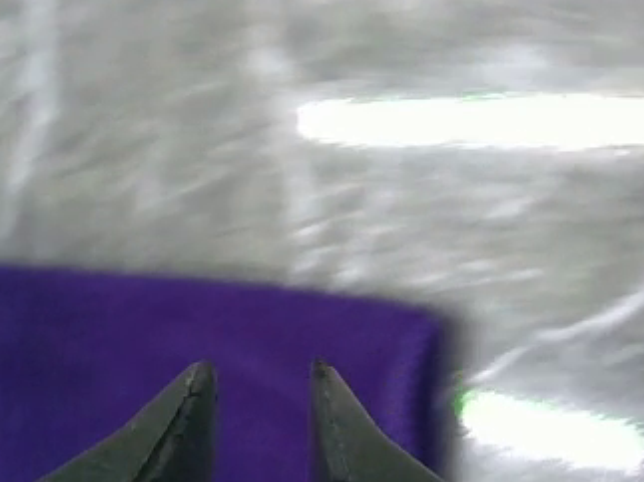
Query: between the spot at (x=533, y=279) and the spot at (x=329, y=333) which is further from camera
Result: the spot at (x=329, y=333)
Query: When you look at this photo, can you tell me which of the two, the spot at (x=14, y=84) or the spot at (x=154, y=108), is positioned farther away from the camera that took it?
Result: the spot at (x=14, y=84)
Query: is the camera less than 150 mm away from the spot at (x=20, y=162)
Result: no
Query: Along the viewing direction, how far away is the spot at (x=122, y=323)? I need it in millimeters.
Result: approximately 286 mm
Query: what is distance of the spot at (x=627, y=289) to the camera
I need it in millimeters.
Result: approximately 185 mm
